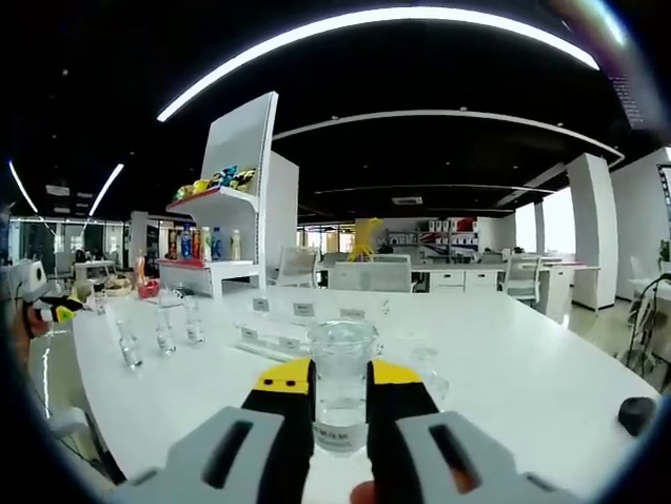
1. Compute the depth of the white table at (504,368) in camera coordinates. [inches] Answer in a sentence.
That's 11.3 inches.
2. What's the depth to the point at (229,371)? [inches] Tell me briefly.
13.6 inches.
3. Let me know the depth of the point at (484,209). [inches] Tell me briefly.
Depth: 197.7 inches.
